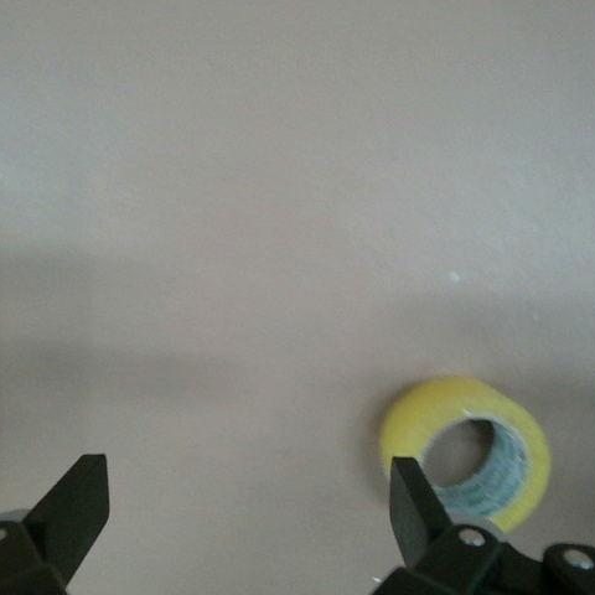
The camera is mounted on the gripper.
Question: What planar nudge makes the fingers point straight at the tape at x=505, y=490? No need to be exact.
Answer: Right: 170 mm; down: 86 mm.

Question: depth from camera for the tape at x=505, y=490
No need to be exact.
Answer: 339 mm.

